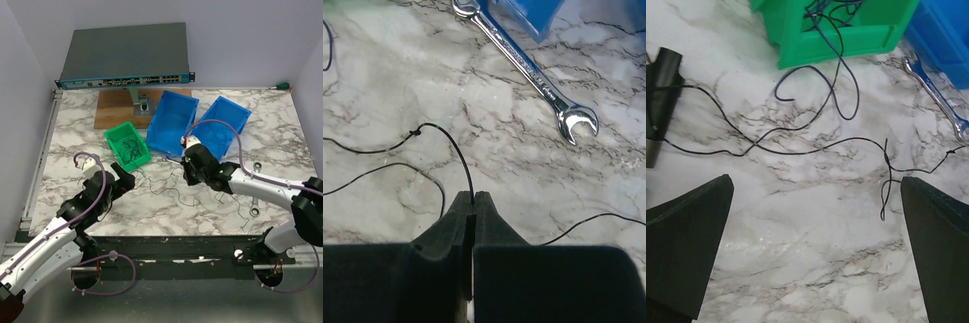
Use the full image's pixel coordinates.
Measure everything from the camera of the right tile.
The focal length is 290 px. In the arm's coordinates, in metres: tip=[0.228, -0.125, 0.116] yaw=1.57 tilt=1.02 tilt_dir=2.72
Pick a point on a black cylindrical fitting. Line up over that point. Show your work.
Black cylindrical fitting: at (653, 103)
Going straight down, the gripper lands at: (751, 172)
Error right in the picture ≈ -0.069 m
Error up in the picture ≈ 0.048 m
Picture right, in the arm's axes = (cos(yaw), sin(yaw)) = (cos(1.57), sin(1.57)) = (0.001, 1.000)
Picture up, in the arm's axes = (-sin(yaw), cos(yaw)) = (-1.000, 0.001)
Move = error right × picture right + error up × picture up = -0.069 × (0.001, 1.000) + 0.048 × (-1.000, 0.001) = (-0.048, -0.069) m
Target = tip + move = (0.228, -0.125) + (-0.048, -0.069) = (0.180, -0.194) m
Length of the move = √((-0.048)² + (-0.069)²) = 0.084 m
Already lined up (within 0.02 m)? 0.084 ≥ 0.02, so no
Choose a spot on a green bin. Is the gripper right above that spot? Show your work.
Green bin: at (889, 21)
Going straight down, the gripper lands at: (751, 172)
Error right in the picture ≈ 0.108 m
Error up in the picture ≈ 0.132 m
Picture right, in the arm's axes = (cos(yaw), sin(yaw)) = (cos(1.57), sin(1.57)) = (0.001, 1.000)
Picture up, in the arm's axes = (-sin(yaw), cos(yaw)) = (-1.000, 0.001)
Move = error right × picture right + error up × picture up = 0.108 × (0.001, 1.000) + 0.132 × (-1.000, 0.001) = (-0.132, 0.108) m
Target = tip + move = (0.228, -0.125) + (-0.132, 0.108) = (0.096, -0.017) m
Length of the move = √((-0.132)² + 0.108²) = 0.171 m
Lined up (within 0.02 m)? 0.171 ≥ 0.02, so no
